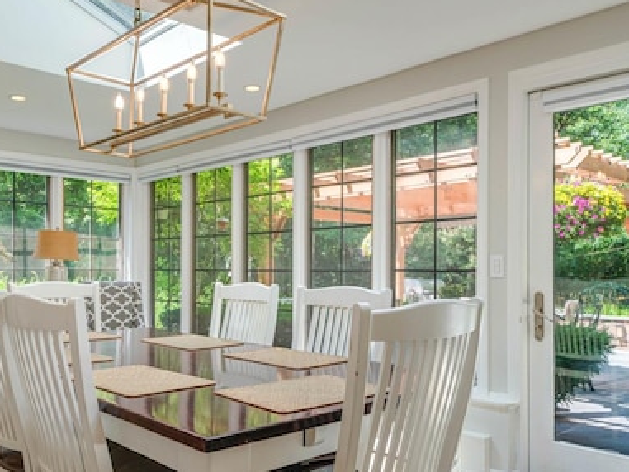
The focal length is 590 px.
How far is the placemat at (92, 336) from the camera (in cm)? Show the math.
Edge pixels: (64, 335), (120, 337)
Physical span: about 27.5 cm
Apparent span = sqrt((120 - 64)^2 + (337 - 335)^2) = 56 px
Depth = focal length * physical span / apparent span = 590 * 27.5 / 56 = 289.7 cm
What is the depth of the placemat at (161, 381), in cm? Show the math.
Edge pixels: (93, 381), (213, 381)
Physical span: about 37.4 cm
Apparent span = 213 - 93 = 120 px
Depth = focal length * physical span / apparent span = 590 * 37.4 / 120 = 183.9 cm
